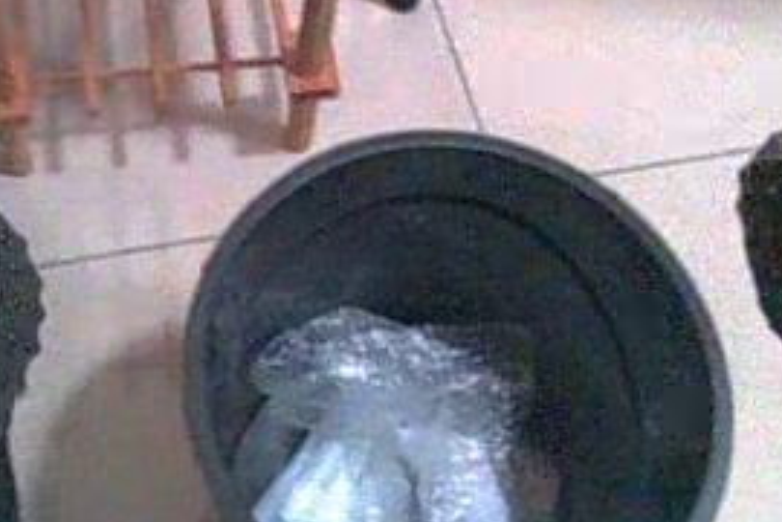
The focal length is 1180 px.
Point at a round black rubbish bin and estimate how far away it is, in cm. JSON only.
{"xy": [412, 227], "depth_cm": 64.6}
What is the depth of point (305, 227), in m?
0.599
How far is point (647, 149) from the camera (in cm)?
88.9
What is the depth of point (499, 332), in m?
0.693
